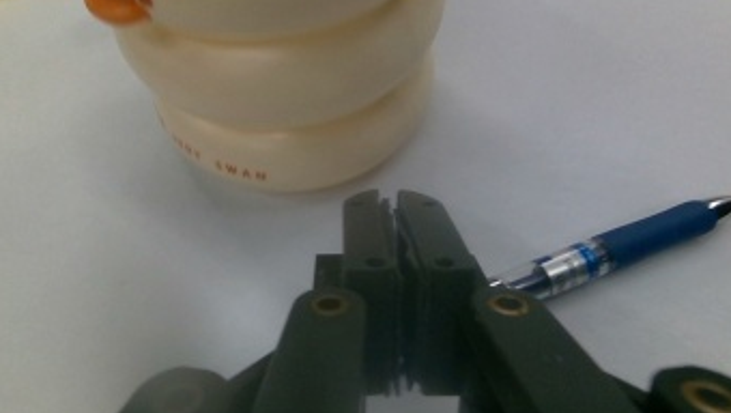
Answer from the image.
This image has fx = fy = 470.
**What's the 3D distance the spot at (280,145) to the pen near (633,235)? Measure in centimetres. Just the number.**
11.1

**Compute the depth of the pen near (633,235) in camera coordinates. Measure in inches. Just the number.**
5.8

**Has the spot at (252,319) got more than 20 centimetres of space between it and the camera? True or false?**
false

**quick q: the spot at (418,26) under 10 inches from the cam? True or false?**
true

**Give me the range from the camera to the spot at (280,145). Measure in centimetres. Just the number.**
13.8

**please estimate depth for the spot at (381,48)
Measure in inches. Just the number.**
4.8

